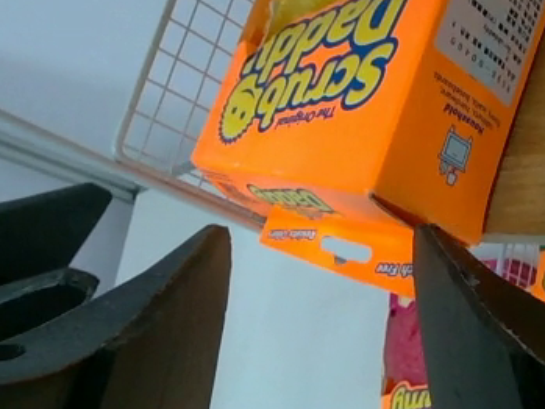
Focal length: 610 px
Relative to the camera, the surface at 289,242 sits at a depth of 21.9 centimetres.
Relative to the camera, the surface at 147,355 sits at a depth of 8.5 centimetres.
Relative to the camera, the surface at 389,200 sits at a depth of 14.5 centimetres.
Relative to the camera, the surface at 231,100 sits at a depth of 21.8 centimetres.
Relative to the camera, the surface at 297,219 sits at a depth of 21.7 centimetres.
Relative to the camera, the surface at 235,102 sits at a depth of 21.5 centimetres.
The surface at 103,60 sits 71.2 centimetres from the camera.
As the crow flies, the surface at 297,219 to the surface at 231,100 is 4.8 centimetres.
